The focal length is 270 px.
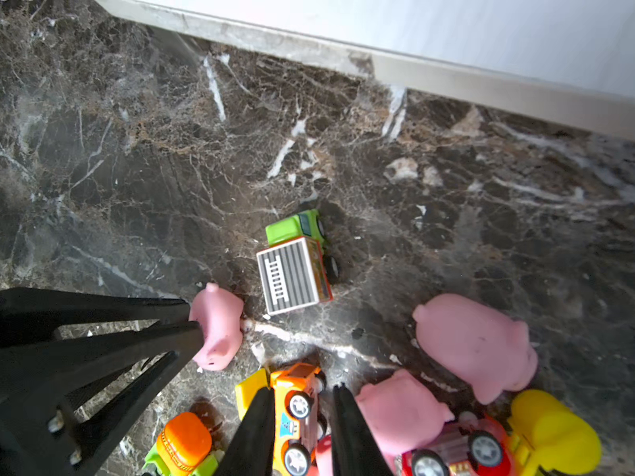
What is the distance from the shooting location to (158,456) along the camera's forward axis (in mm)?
151

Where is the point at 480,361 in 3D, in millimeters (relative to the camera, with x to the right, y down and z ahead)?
(64, 46, 110)

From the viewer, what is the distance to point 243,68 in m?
0.181

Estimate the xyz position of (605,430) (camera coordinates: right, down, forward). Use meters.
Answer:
(0.119, 0.075, 0.118)

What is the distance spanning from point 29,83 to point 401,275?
0.391 m

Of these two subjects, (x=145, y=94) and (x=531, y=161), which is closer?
(x=531, y=161)

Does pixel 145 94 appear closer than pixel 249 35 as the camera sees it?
No

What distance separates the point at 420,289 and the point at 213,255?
129 millimetres

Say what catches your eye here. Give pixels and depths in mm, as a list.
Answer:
- orange-and-yellow bulldozer [294, 391]: 128 mm

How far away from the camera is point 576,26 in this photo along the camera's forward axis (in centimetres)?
7.5

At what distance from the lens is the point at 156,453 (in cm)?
15.1

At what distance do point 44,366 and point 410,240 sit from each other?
0.162 m

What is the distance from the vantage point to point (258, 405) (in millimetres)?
77

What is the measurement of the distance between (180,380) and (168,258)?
3.19 inches

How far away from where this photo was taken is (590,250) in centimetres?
12.4

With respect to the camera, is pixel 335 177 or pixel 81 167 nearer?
pixel 335 177

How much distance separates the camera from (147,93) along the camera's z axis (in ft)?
0.675

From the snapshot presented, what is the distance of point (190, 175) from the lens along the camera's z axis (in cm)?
18.8
